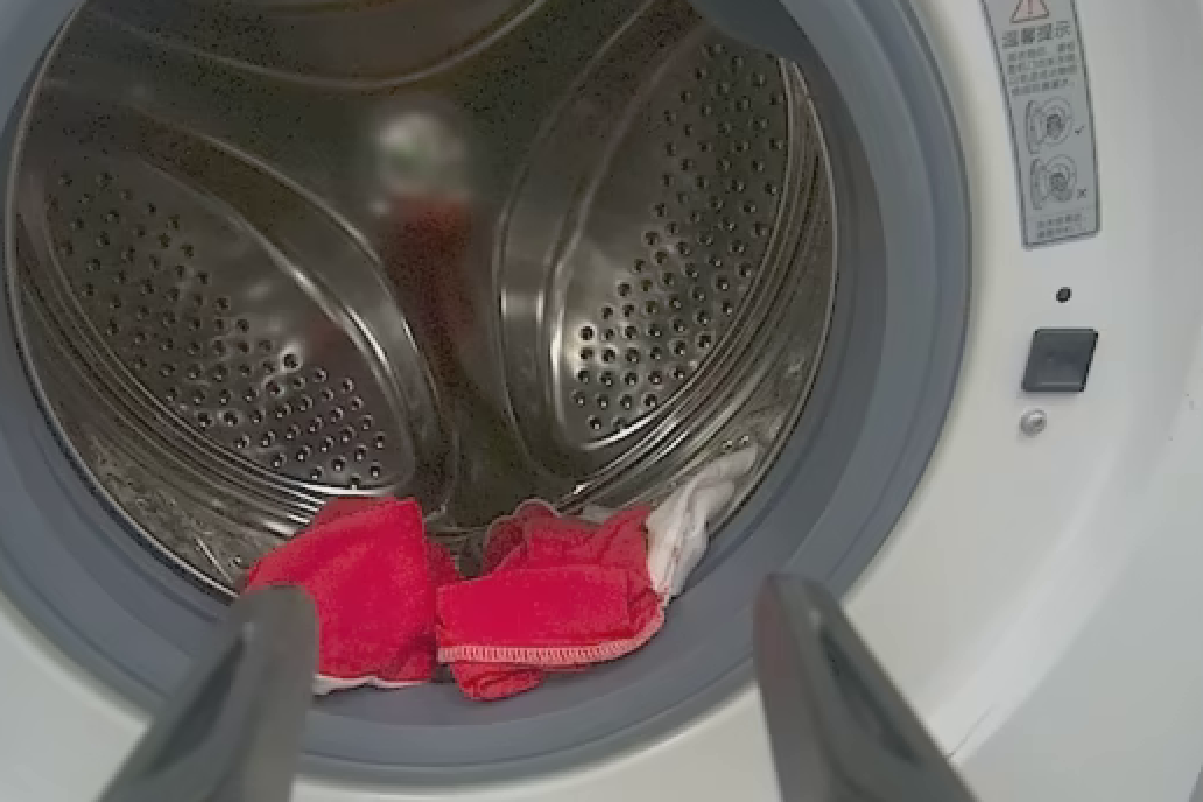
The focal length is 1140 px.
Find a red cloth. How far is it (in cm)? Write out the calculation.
Pixel: (556, 609)
Edge pixels: (437, 629), (647, 552)
Size in pixels = √((647 - 437)² + (629 - 552)²) = 224 px
Real size ≈ 9.0 cm
Distance from the camera = focal length × real size / size in pixels = 1140 × 9.0 / 224 = 45.8 cm
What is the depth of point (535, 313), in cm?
71.9
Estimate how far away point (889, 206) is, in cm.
35.2
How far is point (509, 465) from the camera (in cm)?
76.4
